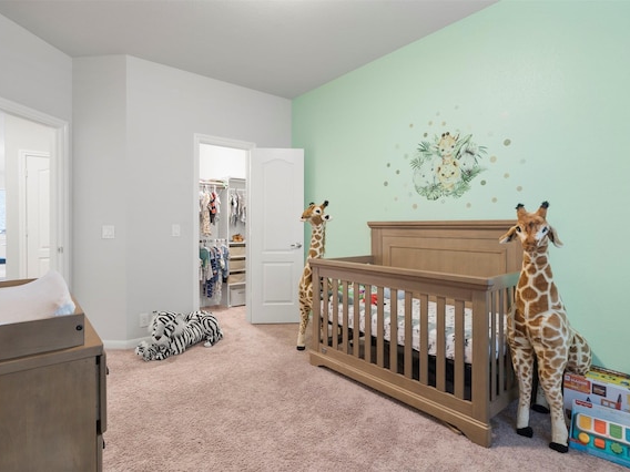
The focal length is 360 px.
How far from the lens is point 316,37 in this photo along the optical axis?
2.81 meters

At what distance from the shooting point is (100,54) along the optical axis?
9.92 feet

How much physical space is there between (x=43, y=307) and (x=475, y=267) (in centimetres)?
242

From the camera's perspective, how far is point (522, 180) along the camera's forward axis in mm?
2342

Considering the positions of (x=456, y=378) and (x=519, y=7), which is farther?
(x=519, y=7)

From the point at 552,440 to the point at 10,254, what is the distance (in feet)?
17.3

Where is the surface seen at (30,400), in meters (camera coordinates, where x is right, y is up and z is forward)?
(-0.63, -0.36, 0.77)

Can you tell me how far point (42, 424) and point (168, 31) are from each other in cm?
280

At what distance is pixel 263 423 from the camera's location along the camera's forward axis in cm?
189

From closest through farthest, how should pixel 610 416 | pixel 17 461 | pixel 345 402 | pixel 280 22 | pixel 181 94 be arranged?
pixel 17 461, pixel 610 416, pixel 345 402, pixel 280 22, pixel 181 94

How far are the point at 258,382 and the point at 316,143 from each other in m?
2.56

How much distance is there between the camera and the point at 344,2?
7.81 feet

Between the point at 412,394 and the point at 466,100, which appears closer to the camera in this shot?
the point at 412,394

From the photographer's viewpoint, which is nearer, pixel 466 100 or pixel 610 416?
pixel 610 416

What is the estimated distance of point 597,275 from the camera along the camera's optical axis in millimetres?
2066

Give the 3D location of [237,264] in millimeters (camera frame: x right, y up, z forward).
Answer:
(-1044, -382, 4818)

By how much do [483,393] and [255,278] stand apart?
2.57 meters

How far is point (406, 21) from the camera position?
2.62 metres

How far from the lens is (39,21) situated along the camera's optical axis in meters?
2.50

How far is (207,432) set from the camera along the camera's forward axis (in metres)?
1.80

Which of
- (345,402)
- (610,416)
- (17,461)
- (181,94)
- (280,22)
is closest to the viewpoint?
(17,461)

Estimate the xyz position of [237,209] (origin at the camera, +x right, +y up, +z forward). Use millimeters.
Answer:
(-1056, 356, 4873)

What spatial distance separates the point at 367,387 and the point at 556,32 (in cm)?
246
